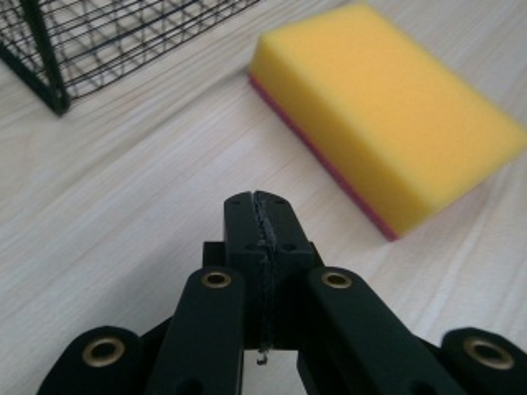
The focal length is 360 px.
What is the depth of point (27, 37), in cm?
18.7
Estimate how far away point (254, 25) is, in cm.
21.5
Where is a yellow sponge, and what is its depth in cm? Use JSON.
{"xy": [405, 134], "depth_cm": 14.4}
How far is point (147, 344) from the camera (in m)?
0.062
